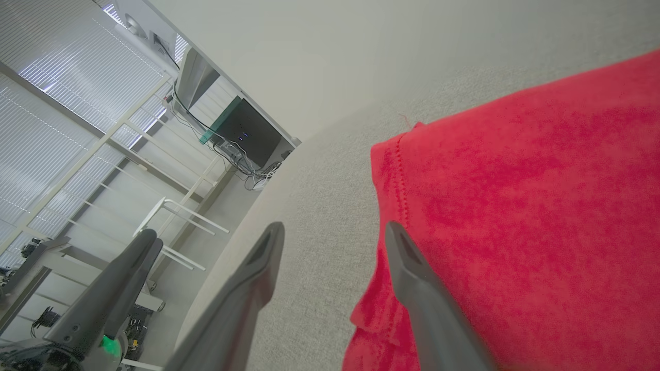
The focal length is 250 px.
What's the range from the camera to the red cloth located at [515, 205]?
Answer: roughly 9.5 centimeters
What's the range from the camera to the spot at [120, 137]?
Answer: roughly 213.4 centimeters
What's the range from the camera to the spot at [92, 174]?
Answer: roughly 206.4 centimeters
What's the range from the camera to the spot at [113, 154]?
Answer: roughly 212.0 centimeters
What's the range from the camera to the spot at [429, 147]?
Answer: roughly 11.0 centimeters
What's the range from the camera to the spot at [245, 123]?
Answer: roughly 185.9 centimeters
